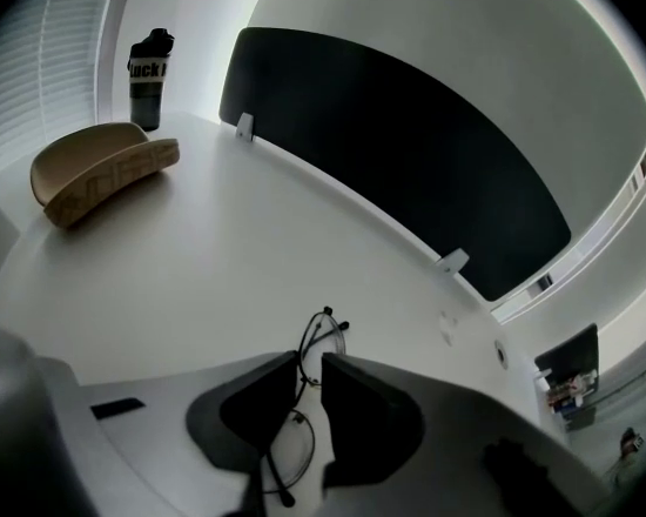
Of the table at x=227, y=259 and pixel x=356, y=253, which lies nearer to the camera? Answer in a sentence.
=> That's the table at x=227, y=259.
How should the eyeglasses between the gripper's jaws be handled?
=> They should be gripped gently by the frame, without pressing on or scratching the lenses.
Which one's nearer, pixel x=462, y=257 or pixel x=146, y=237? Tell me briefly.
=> Pixel x=146, y=237.
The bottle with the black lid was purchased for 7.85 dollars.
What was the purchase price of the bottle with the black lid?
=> The bottle was purchased for 7.85 dollars.
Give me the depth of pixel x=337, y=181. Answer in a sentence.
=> That's 0.343 meters.
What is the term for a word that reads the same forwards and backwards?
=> Such a word is called a palindrome.
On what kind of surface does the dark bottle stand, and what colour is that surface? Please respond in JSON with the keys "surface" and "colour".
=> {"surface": "table", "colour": "white"}
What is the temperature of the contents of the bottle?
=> The photo cannot show that.
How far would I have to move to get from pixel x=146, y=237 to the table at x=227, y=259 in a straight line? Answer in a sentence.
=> I get 0.082 meters.
